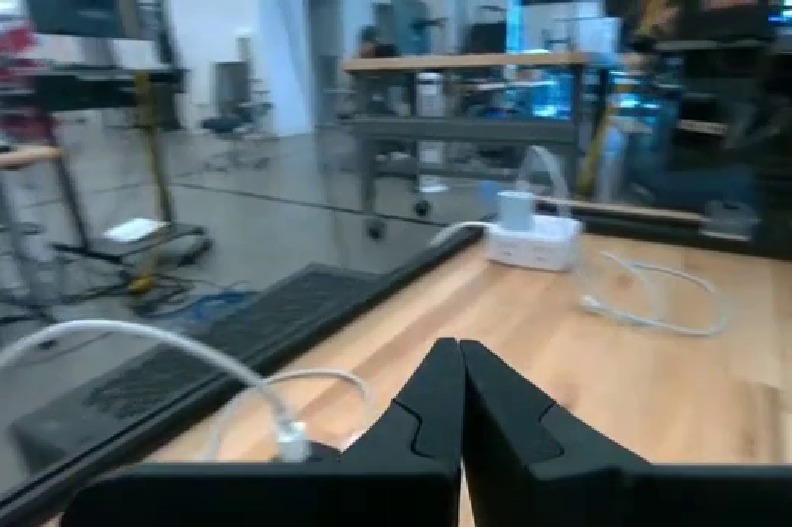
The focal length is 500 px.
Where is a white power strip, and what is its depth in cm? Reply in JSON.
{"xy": [538, 249], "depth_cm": 59.0}
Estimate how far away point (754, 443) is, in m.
0.30
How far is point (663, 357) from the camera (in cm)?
40.3
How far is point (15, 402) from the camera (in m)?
1.55
